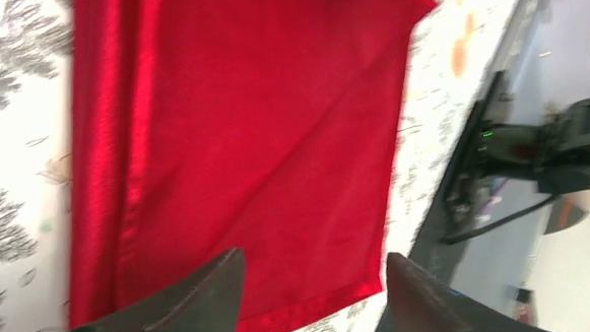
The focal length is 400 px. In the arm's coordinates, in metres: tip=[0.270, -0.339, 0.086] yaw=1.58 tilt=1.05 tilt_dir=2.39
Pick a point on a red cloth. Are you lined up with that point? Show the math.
Red cloth: pixel (236, 109)
Going straight down, the gripper lands at: (208, 231)
Gap right in the picture ≈ 0.018 m
Gap up in the picture ≈ 0.058 m
Picture right, in the arm's axes = (cos(yaw), sin(yaw)) = (cos(1.58), sin(1.58)) = (-0.009, 1.000)
Picture up, in the arm's axes = (-sin(yaw), cos(yaw)) = (-1.000, -0.009)
Move = gap right × picture right + gap up × picture up = 0.018 × (-0.009, 1.000) + 0.058 × (-1.000, -0.009) = (-0.058, 0.017) m
Goal = tip + move = (0.270, -0.339) + (-0.058, 0.017) = (0.212, -0.322) m
Distance to move = √((-0.058)² + 0.017²) = 0.060 m
Lined up (within 0.02 m)? 0.060 ≥ 0.02, so no
